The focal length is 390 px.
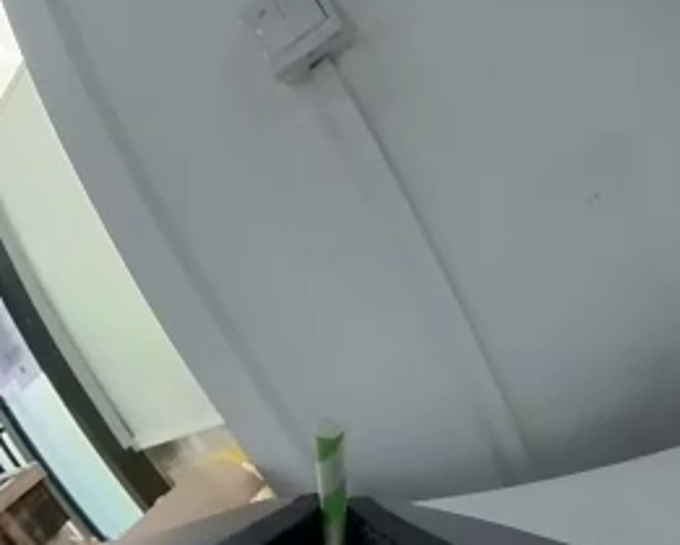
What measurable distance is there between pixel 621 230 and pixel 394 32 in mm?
275

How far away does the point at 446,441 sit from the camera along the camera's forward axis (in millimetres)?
428

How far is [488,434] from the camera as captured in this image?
410mm

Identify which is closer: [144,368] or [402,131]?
[402,131]

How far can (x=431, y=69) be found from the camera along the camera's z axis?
1.100 ft

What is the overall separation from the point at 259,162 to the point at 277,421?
1.063 ft

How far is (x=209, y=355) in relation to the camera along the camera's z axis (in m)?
0.498

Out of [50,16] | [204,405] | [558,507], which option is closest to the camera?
[558,507]

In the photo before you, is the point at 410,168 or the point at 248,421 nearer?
the point at 410,168

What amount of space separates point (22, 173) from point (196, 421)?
0.942 meters

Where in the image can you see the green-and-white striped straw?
[334, 507]

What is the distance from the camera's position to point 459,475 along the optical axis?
0.434 meters

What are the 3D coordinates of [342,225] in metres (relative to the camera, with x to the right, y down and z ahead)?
(0.003, -0.048, 0.401)

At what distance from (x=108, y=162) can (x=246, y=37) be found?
0.247 metres

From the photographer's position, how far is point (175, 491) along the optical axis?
533mm

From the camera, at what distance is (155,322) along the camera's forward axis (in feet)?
3.154

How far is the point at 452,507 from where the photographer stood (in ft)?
1.165

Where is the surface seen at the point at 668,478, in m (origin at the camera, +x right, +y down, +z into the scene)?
(0.274, 0.166, 0.246)
